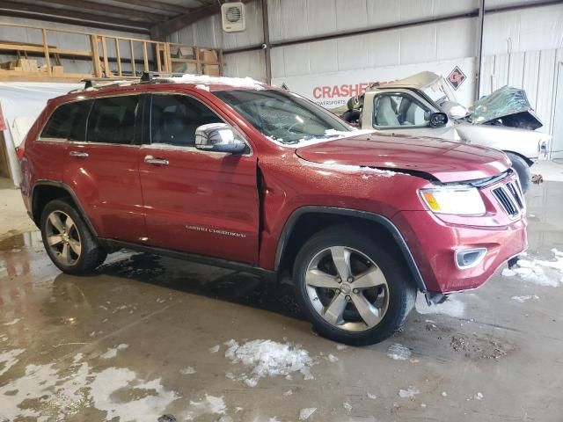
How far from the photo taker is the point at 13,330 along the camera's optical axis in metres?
3.49

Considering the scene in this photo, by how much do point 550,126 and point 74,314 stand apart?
38.2ft

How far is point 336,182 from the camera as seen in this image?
2.78 meters

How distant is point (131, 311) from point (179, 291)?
486 millimetres

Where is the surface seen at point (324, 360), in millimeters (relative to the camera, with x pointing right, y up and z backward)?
(269, -944, -2861)

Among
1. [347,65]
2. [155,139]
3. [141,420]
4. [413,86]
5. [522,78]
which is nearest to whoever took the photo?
[141,420]

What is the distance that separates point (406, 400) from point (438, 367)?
394 mm

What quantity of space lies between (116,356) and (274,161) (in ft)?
5.50

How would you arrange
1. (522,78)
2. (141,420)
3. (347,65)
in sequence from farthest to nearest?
(347,65), (522,78), (141,420)

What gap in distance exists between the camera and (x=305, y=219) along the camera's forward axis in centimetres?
306

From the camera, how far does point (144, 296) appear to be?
401 cm

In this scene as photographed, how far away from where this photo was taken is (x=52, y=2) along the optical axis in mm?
13172

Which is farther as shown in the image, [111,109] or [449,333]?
[111,109]

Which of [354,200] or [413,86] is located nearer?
[354,200]

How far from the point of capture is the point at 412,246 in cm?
263

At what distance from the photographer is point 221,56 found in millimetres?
16141

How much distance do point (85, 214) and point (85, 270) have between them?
2.12ft

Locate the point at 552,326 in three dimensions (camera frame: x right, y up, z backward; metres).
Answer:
(1.90, -0.81, -3.17)

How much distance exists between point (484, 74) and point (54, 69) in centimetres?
1060

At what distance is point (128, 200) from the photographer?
150 inches

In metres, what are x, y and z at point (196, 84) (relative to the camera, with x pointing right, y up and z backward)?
(-0.66, 0.98, -3.54)

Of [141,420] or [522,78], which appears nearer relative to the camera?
[141,420]

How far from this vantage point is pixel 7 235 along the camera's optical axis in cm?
641
